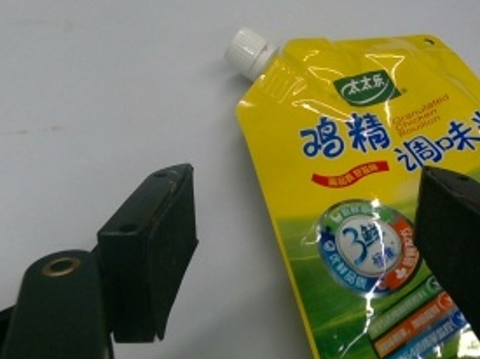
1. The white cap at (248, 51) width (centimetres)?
2.2 cm
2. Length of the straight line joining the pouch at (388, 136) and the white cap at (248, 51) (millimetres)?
81 mm
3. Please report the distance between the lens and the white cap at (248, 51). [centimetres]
18.5 cm
